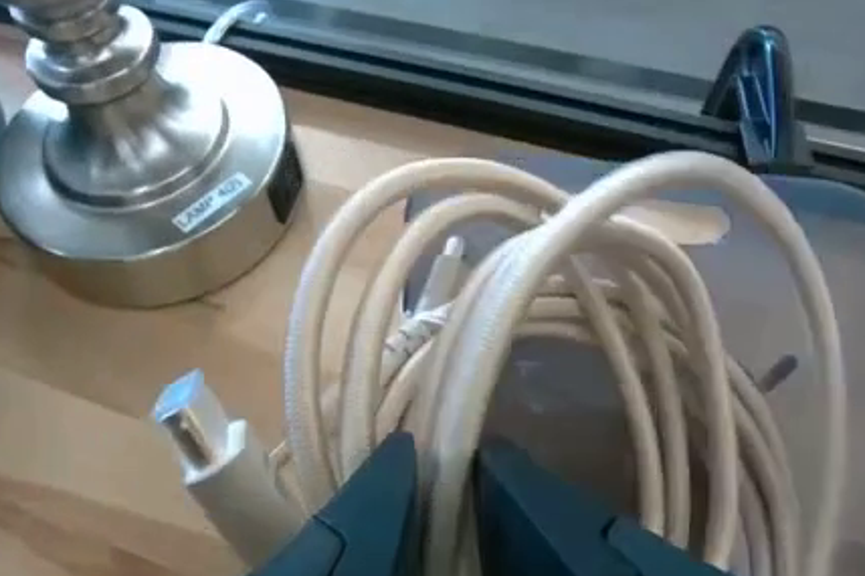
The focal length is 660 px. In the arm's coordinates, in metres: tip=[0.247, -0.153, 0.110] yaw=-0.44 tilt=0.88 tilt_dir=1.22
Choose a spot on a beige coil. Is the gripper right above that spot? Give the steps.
Beige coil: pixel (447, 471)
Spot straight below the gripper: (459, 469)
Gap right in the picture ~ -0.001 m
Gap up in the picture ~ -0.004 m
Picture right, in the arm's axes = (cos(yaw), sin(yaw)) = (cos(-0.44), sin(-0.44)) = (0.905, -0.426)
Picture up, in the arm's axes = (-sin(yaw), cos(yaw)) = (0.426, 0.905)
Move = gap right * picture right + gap up * picture up = -0.001 * (0.905, -0.426) + (-0.004) * (0.426, 0.905) = (-0.003, -0.003) m
Goal = tip + move = (0.247, -0.153) + (-0.003, -0.003) = (0.244, -0.156) m
Distance to move = sqrt((-0.003)**2 + (-0.003)**2) = 0.004 m
Lined up (within 0.02 m)? 0.004 < 0.02, so yes
